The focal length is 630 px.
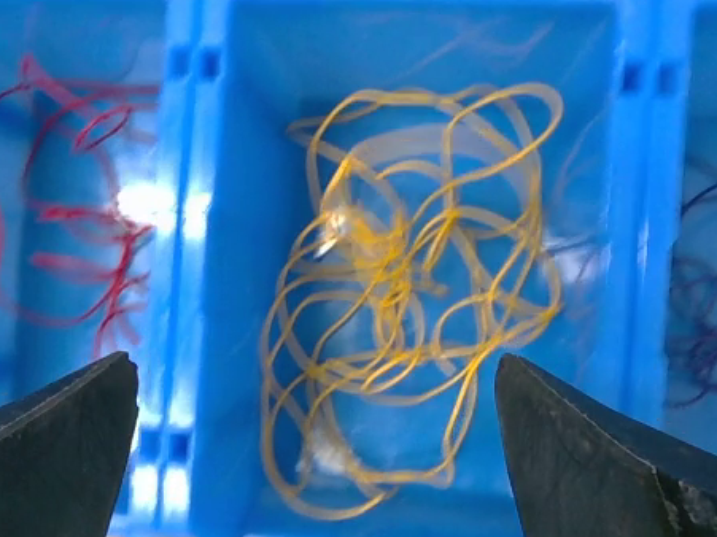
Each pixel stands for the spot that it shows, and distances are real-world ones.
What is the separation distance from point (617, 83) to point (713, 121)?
130mm

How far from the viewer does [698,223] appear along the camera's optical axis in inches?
11.93

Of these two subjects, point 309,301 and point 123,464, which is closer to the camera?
point 123,464

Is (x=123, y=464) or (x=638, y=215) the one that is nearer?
(x=123, y=464)

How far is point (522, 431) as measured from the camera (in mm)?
129

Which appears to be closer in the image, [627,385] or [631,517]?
[631,517]

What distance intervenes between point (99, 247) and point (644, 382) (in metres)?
0.27

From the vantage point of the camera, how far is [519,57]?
0.25 metres

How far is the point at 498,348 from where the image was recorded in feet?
1.01

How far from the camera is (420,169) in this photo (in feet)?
1.03

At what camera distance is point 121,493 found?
0.22 metres

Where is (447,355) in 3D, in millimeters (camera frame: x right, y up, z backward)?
(44, -43, -310)

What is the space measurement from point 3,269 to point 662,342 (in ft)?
1.03

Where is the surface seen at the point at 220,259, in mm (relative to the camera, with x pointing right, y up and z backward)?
(-51, 3, -228)

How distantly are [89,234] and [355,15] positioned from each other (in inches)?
7.76

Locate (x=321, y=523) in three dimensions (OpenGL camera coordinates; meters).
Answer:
(-0.017, -0.117, -0.281)

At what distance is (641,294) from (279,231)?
0.16 metres

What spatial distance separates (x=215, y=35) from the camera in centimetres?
21.9

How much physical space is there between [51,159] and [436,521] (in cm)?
27.8

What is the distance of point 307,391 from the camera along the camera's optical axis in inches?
12.42

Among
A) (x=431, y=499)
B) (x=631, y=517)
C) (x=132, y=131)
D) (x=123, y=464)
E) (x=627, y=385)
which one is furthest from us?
(x=132, y=131)

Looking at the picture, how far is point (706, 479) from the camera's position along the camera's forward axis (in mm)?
77

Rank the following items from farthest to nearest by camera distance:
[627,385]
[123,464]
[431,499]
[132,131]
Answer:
[132,131] > [431,499] > [627,385] > [123,464]
